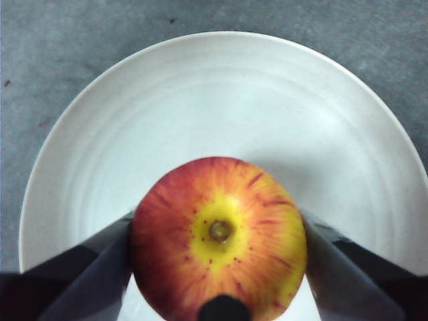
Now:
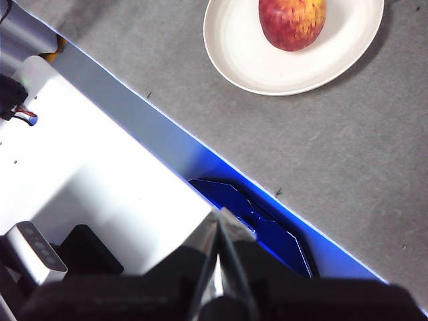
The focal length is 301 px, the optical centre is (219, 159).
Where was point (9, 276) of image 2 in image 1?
out of view
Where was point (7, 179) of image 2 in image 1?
out of view
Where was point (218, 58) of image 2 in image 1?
hidden
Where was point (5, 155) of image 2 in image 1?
out of view
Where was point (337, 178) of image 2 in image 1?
out of view
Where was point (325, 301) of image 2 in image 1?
on the gripper
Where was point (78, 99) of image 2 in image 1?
out of view
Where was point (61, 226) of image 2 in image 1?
out of view
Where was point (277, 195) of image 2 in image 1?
out of view
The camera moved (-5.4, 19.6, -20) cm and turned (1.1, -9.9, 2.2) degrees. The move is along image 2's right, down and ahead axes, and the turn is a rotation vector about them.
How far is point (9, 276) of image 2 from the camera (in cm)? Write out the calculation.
Same point in image 1: out of view, so can't triangulate
Depth by eye ~ 30.1 cm
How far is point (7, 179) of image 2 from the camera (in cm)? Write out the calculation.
Same point in image 1: out of view, so can't triangulate
Depth by eye ~ 45.2 cm
